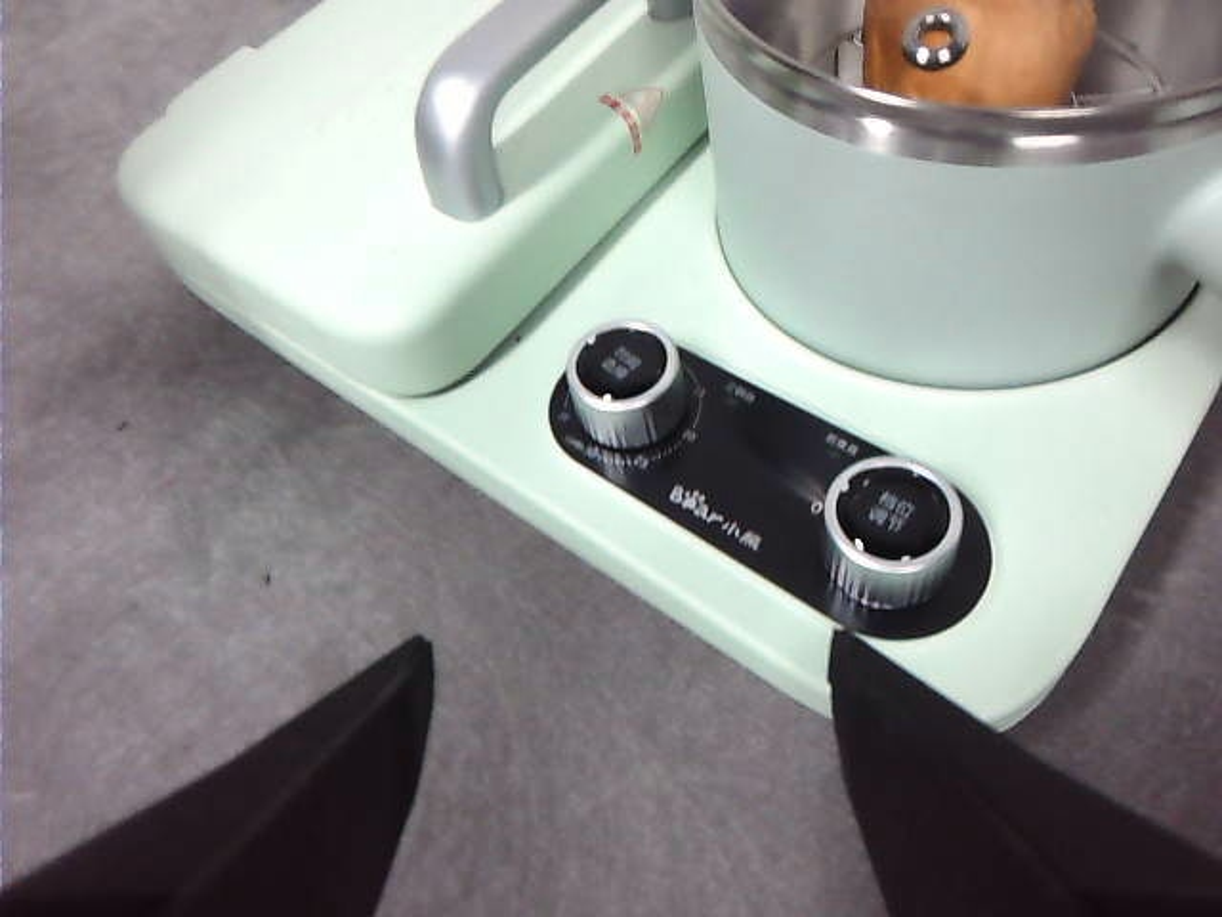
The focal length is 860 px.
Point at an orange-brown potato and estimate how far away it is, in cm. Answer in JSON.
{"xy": [1024, 58], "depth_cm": 21.1}
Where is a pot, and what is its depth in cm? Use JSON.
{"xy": [930, 243], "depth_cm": 20.5}
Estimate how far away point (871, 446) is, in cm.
24.3
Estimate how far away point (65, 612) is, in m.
0.320
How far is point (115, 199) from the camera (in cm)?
45.3
